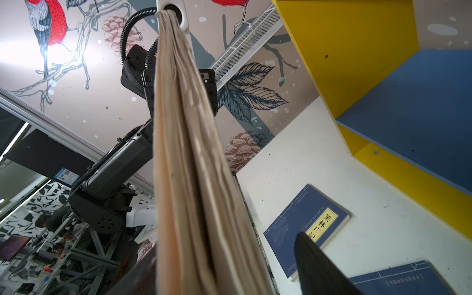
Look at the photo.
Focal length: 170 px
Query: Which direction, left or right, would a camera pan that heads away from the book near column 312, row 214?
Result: Left.
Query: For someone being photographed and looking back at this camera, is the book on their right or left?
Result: Left.
